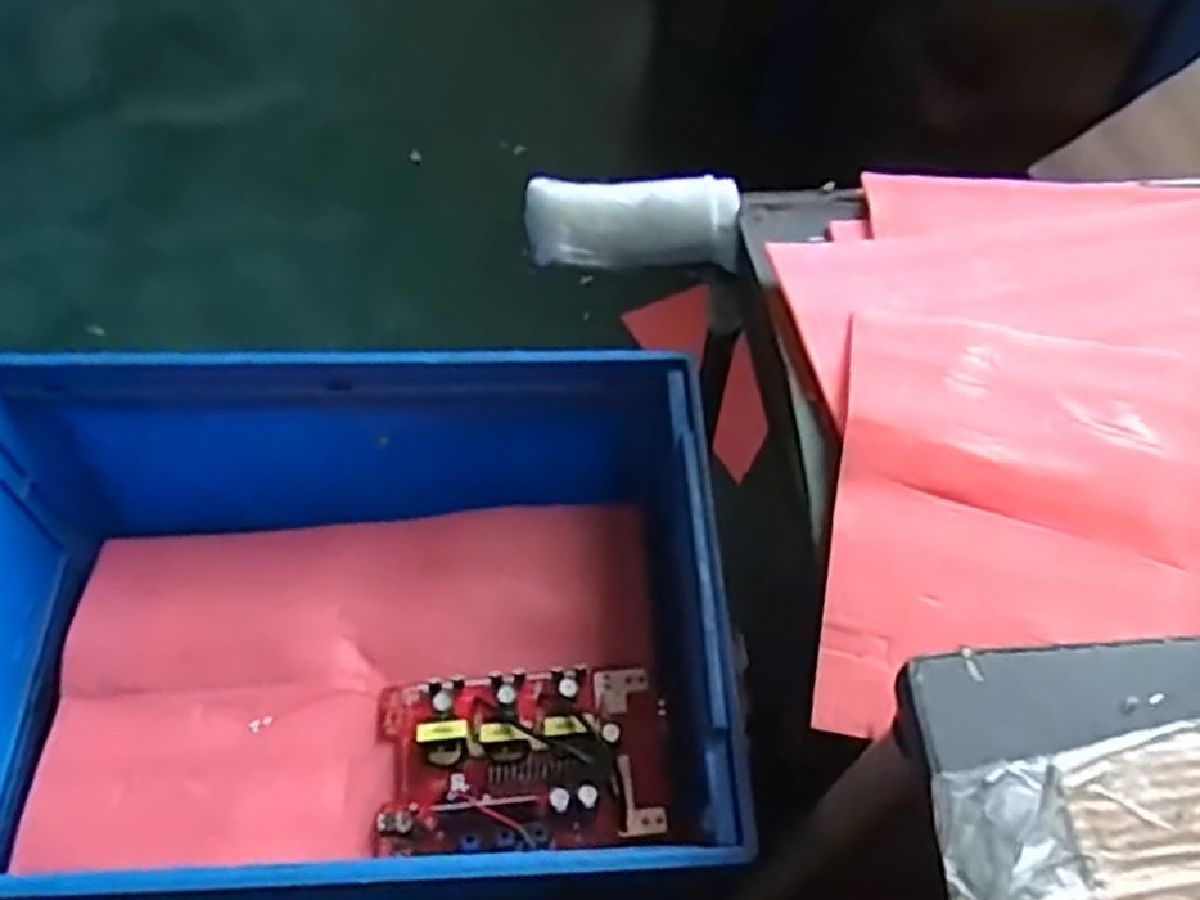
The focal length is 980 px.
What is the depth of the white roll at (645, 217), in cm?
73.1
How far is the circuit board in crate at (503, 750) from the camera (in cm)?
70.8
